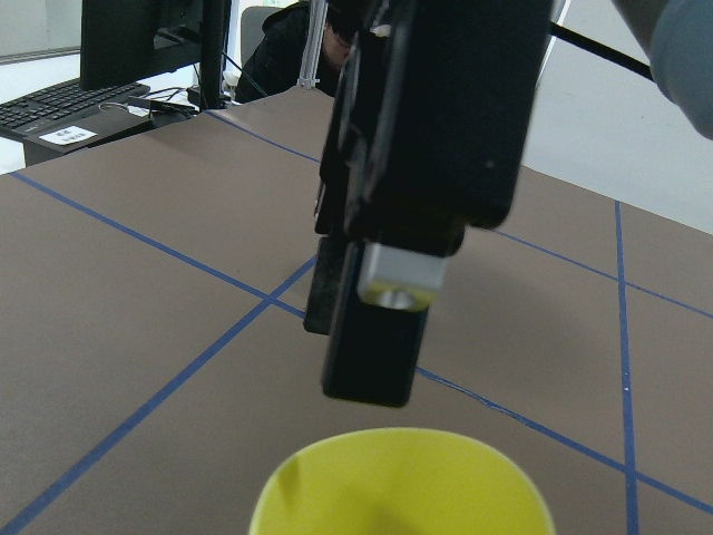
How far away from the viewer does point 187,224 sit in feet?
2.179

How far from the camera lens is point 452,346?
585 millimetres

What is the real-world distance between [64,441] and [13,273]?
0.221 metres

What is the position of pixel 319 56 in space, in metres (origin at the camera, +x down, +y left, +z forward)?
(-0.517, 0.091, 1.252)

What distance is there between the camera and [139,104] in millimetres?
1104

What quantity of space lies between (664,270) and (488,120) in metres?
0.935

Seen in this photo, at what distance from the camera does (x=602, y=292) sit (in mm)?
772

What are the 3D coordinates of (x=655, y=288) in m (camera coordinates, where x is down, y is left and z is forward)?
(0.030, -0.478, 0.826)

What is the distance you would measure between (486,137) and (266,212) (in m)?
0.653

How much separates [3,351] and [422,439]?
0.418 metres

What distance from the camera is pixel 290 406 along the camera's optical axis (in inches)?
18.06

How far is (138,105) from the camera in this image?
42.94 inches

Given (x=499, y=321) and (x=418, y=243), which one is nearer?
(x=418, y=243)

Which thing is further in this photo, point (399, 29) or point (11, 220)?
point (11, 220)

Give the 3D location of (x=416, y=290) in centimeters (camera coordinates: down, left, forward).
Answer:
(0.5, -1.3, 11.4)

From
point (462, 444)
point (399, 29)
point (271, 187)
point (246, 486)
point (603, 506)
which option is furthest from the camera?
point (271, 187)

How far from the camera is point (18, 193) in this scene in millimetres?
632

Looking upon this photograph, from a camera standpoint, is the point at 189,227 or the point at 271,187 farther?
the point at 271,187

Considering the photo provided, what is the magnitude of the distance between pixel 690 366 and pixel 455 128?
71.3cm

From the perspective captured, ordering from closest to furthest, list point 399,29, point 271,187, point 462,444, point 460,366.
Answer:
point 399,29 < point 462,444 < point 460,366 < point 271,187

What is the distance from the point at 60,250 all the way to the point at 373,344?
21.64 inches

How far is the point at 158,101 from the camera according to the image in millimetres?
1118

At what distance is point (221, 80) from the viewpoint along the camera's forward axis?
109.6 centimetres
